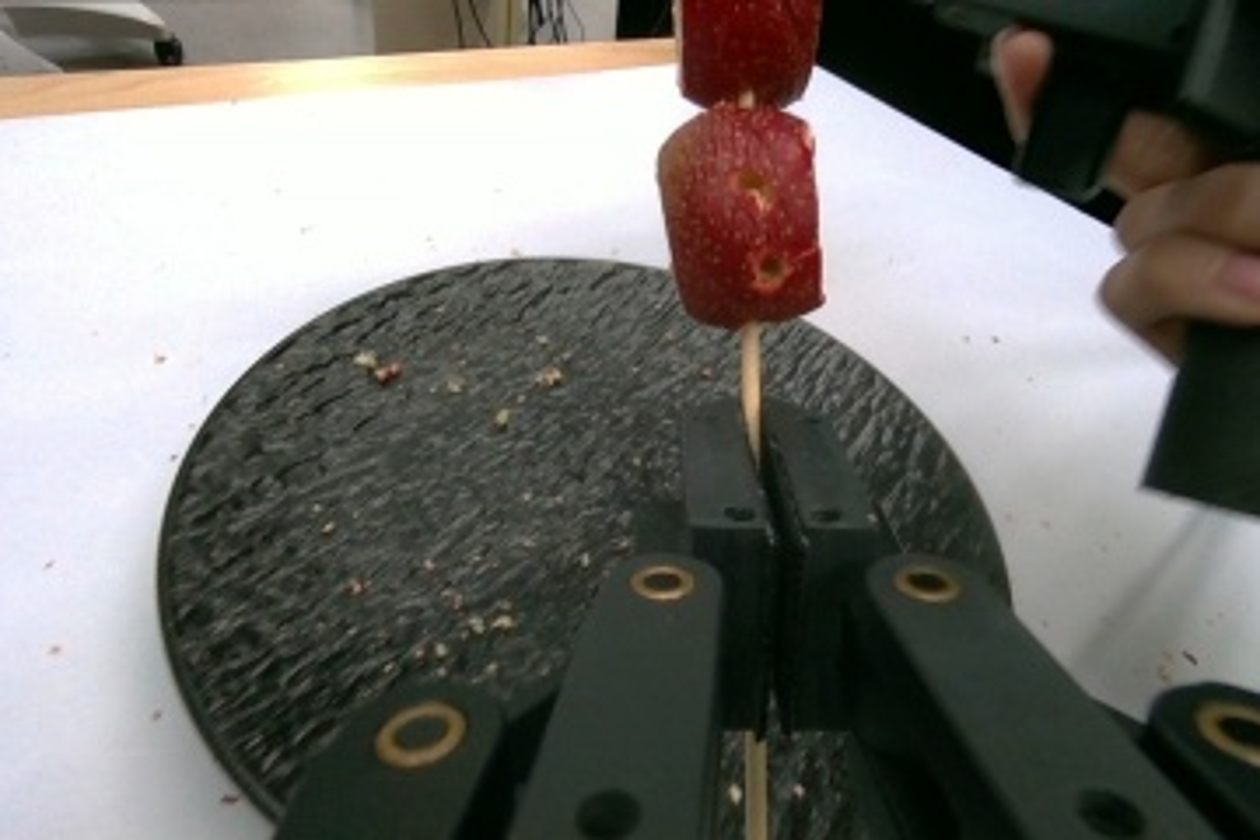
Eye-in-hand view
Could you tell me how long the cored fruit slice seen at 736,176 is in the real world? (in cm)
2.6cm
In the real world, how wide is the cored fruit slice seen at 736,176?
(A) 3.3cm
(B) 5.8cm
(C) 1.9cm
C
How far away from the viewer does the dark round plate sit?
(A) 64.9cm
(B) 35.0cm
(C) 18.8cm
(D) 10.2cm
C
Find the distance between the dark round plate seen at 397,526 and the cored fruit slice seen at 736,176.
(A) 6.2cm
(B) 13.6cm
B
